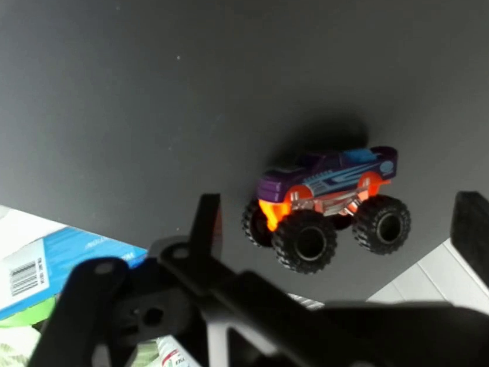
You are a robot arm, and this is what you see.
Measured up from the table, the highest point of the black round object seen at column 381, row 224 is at 0.053 metres.
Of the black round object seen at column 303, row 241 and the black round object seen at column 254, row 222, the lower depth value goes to the black round object seen at column 303, row 241.
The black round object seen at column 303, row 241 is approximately 0.026 metres in width.
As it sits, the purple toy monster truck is 0.053 metres tall.
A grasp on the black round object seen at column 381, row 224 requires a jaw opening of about 0.027 metres.
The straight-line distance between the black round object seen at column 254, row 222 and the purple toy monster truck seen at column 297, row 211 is 0.037 metres.
